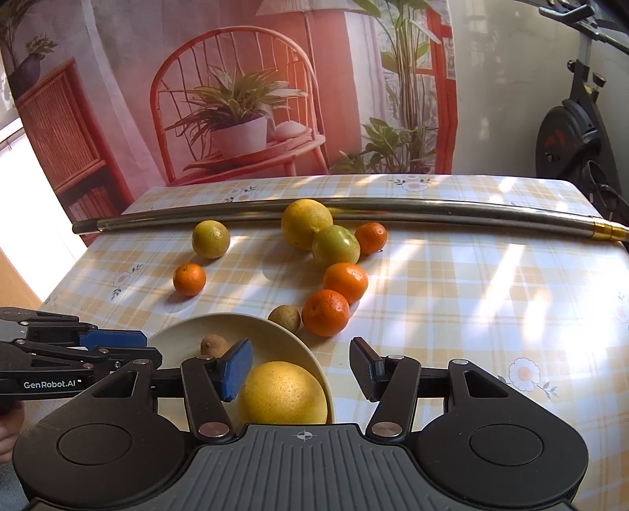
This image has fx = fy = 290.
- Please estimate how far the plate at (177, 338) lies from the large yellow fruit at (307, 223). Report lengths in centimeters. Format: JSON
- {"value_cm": 17.0}
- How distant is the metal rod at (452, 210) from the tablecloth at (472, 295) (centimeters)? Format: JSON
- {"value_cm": 11.1}
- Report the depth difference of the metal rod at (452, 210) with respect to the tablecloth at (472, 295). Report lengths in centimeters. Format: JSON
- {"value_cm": 6.0}
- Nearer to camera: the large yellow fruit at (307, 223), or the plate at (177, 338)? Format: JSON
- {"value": "plate"}
